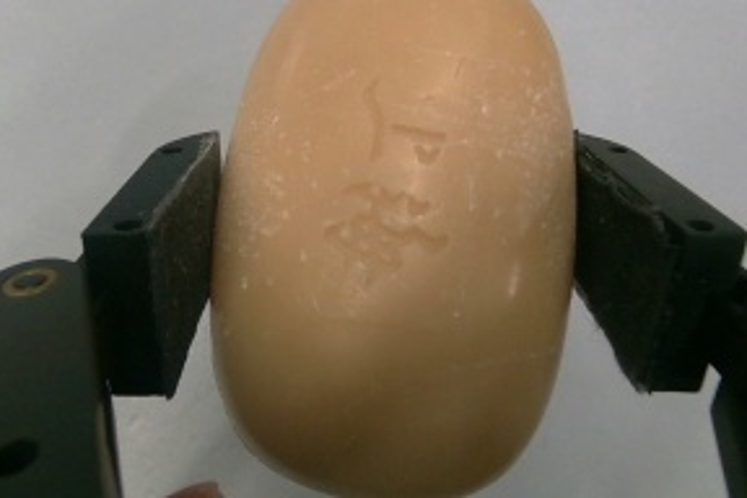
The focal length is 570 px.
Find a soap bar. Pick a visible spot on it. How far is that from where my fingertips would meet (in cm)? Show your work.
Where the fingertips would meet: at (377, 162), depth ≈ 10.8 cm
Soap bar: at (395, 221), depth ≈ 8.0 cm
Ahead = object depth − fingertip depth = 8.0 − 10.8 = -2.8 cm
Right of the fingertips ≈ 0.1 cm
Down from the fingertips ≈ 1.0 cm
Straight-line distance = √(ahead² + right² + down²) = √((-2.8)² + 0.1² + 1.0²) = 3.0 cm
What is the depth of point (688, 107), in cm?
16.0
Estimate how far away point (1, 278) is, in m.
0.07
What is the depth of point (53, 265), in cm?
7.6
